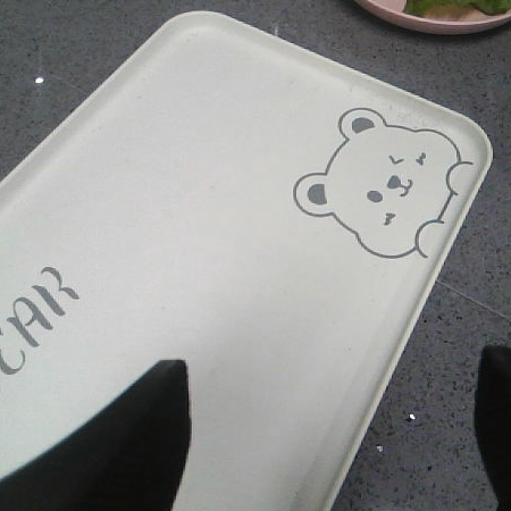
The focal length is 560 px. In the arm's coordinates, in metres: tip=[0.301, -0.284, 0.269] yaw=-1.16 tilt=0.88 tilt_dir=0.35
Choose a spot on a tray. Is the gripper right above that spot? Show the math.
Tray: at (245, 210)
Spot straight below the gripper: (292, 484)
Gap right in the image ≈ -0.036 m
Gap up in the image ≈ 0.164 m
Image right, in the arm's axes = (cos(yaw), sin(yaw)) = (cos(-1.16), sin(-1.16)) = (0.399, -0.917)
Image up, in the arm's axes = (-sin(yaw), cos(yaw)) = (0.917, 0.399)
Move = gap right × image right + gap up × image up = -0.036 × (0.399, -0.917) + 0.164 × (0.917, 0.399) = (0.136, 0.098) m
New position = tip + move = (0.301, -0.284) + (0.136, 0.098) = (0.437, -0.186) m
Distance to move = √(0.136² + 0.098²) = 0.168 m
Lined up (within 0.02 m)? 0.168 ≥ 0.02, so no
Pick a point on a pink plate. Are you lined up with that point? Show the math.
Pink plate: at (432, 27)
Spot straight below the gripper: (292, 484)
Gap right in the image ≈ 0.097 m
Gap up in the image ≈ 0.330 m
Image right, in the arm's axes = (cos(yaw), sin(yaw)) = (cos(-1.16), sin(-1.16)) = (0.399, -0.917)
Image up, in the arm's axes = (-sin(yaw), cos(yaw)) = (0.917, 0.399)
Move = gap right × image right + gap up × image up = 0.097 × (0.399, -0.917) + 0.330 × (0.917, 0.399) = (0.341, 0.043) m
New position = tip + move = (0.301, -0.284) + (0.341, 0.043) = (0.642, -0.241) m
Distance to move = √(0.341² + 0.043²) = 0.344 m
Lined up (within 0.02 m)? 0.344 ≥ 0.02, so no
